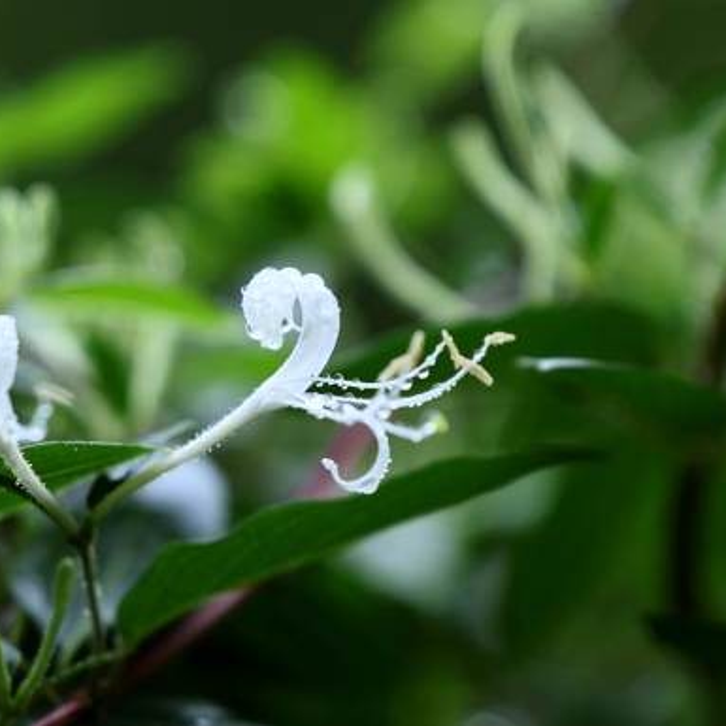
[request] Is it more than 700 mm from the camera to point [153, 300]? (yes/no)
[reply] No
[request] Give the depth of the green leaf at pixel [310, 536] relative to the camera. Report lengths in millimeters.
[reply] Approximately 227 mm
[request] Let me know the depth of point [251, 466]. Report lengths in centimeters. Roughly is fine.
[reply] Approximately 37 cm
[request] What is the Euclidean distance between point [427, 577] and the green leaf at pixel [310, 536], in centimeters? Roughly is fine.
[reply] Approximately 11 cm
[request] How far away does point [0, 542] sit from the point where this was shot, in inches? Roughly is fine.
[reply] Approximately 10 in
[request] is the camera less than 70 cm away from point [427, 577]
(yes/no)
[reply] Yes
